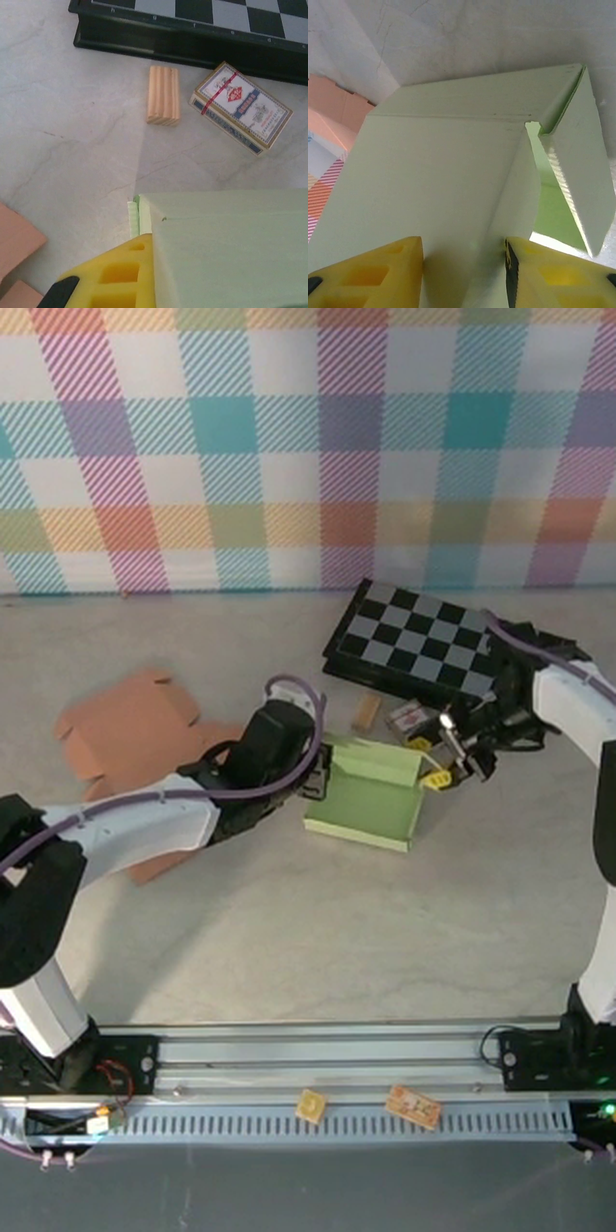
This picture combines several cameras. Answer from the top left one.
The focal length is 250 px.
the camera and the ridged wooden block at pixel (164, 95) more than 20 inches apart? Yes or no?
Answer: no
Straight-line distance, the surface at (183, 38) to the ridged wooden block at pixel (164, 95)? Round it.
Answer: 6 centimetres
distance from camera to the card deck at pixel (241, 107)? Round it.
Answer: 24 centimetres
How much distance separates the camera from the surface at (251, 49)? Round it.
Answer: 25 centimetres
